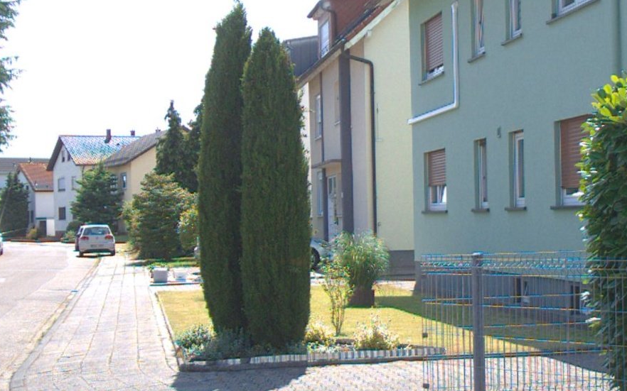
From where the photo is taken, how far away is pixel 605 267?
768cm

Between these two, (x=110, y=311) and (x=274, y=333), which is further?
(x=110, y=311)

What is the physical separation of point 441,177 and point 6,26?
28272mm

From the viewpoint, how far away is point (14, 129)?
49900 mm

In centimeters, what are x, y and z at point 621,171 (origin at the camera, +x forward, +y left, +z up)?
(761, -206, 15)

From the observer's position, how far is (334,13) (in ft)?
132

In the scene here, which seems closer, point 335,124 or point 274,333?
point 274,333

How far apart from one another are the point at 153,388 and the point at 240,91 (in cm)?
348

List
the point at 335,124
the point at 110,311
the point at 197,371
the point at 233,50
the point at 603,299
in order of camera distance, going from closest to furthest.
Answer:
the point at 603,299 < the point at 197,371 < the point at 233,50 < the point at 110,311 < the point at 335,124

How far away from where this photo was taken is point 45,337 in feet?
57.4

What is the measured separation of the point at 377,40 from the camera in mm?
33482

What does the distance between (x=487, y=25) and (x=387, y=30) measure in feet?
39.6

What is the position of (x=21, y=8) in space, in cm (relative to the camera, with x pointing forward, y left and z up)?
(4752, 1194, 732)

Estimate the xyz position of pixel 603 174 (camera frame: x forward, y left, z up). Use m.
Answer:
(7.32, -1.86, 0.13)

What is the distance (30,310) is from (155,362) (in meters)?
10.7

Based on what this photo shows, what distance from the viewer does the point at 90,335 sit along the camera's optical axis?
675 inches

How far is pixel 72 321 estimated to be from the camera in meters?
20.0

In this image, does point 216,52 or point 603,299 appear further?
point 216,52

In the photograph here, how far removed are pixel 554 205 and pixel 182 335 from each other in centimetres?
618

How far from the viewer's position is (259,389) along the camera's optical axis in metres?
10.7

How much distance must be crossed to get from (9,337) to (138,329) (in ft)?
6.78

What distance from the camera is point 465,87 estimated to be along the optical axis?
2240cm

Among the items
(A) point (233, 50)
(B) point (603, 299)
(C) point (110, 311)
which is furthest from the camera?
(C) point (110, 311)
